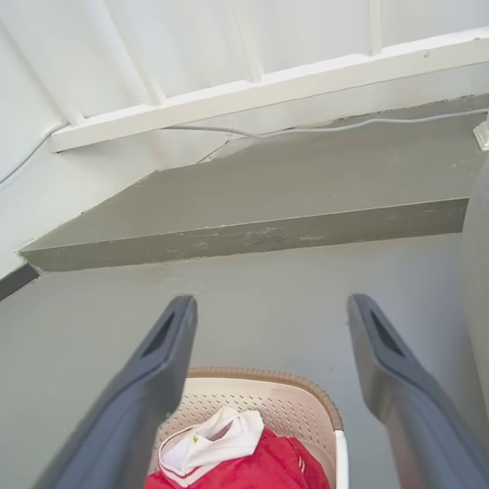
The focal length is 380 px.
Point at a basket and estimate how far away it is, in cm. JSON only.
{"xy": [298, 409], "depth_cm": 41.7}
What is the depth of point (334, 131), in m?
0.817
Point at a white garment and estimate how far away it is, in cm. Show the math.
Location: (212, 442)
Edge pixels: (160, 469), (261, 419)
Span in pixels = √((261 − 160)² + (469 − 419)²) = 113 px
True span ≈ 12.4 cm
Depth = focal length × true span / span in pixels = 380 × 12.4 / 113 = 41.7 cm
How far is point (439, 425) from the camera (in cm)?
6.7
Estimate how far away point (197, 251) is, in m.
0.757
